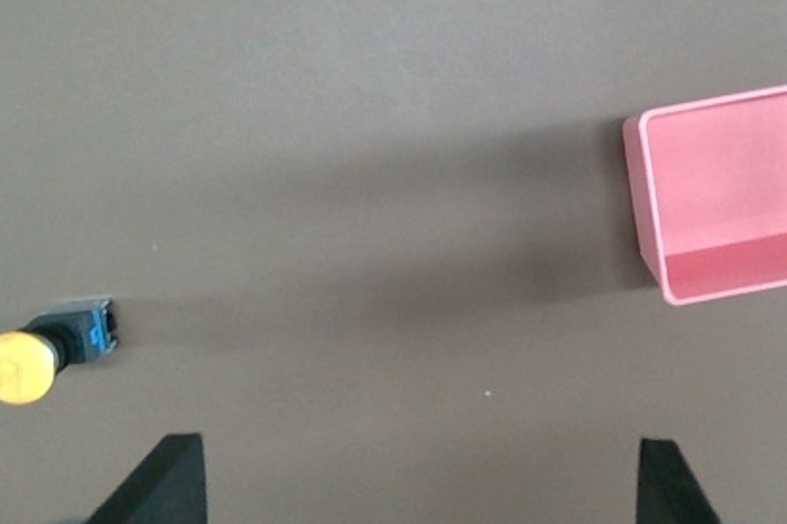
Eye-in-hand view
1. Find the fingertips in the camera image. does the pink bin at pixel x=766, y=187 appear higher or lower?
Higher
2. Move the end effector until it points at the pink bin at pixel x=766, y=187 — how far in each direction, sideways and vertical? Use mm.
Right 198 millimeters and up 25 millimeters
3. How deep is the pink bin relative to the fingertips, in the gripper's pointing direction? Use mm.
309 millimeters
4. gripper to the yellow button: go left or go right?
Left
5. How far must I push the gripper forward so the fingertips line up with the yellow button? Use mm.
214 millimeters
